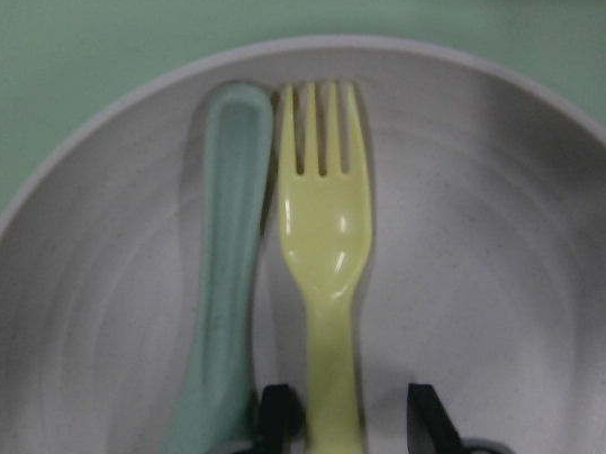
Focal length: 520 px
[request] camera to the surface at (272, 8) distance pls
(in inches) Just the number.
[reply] 5.6
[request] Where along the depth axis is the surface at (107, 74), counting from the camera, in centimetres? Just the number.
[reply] 14.5
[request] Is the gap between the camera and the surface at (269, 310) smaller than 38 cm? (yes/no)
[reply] yes
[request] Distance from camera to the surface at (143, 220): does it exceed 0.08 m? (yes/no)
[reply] yes
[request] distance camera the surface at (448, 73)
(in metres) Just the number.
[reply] 0.124
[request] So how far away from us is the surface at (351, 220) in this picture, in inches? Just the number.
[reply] 5.6
